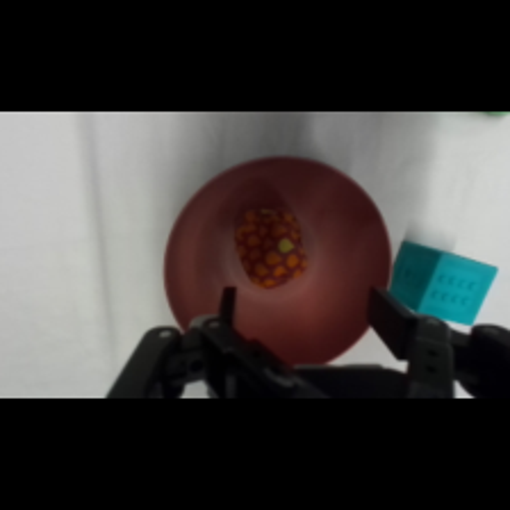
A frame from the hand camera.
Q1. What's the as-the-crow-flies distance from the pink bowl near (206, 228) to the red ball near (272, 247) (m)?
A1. 0.059

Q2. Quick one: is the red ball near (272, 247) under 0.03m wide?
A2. No.

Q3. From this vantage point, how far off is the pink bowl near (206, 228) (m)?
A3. 0.238

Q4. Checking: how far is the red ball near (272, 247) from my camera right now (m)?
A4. 0.241

